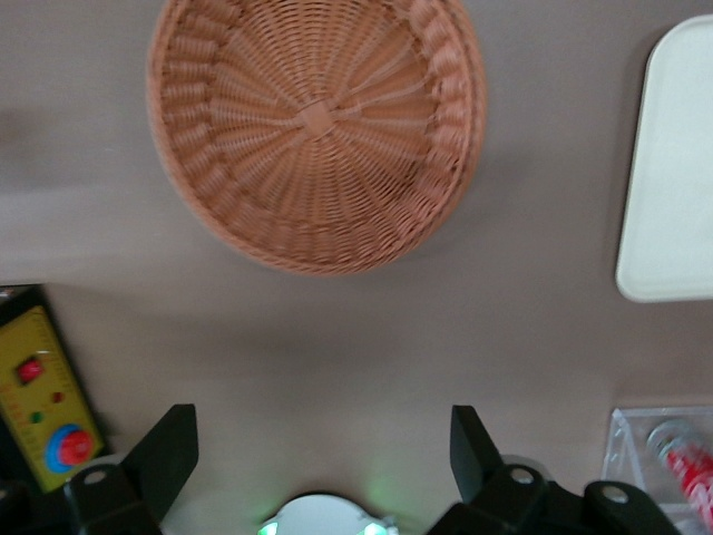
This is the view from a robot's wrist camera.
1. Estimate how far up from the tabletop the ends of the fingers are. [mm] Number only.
317
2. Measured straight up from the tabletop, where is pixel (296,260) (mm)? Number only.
48
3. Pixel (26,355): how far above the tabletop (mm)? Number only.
58
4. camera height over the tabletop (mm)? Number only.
442
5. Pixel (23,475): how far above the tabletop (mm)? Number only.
126
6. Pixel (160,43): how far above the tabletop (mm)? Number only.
50
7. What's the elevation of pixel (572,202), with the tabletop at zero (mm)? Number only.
0
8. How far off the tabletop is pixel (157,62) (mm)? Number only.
51
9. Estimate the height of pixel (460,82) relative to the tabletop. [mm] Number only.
48
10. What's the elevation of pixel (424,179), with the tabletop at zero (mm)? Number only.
27
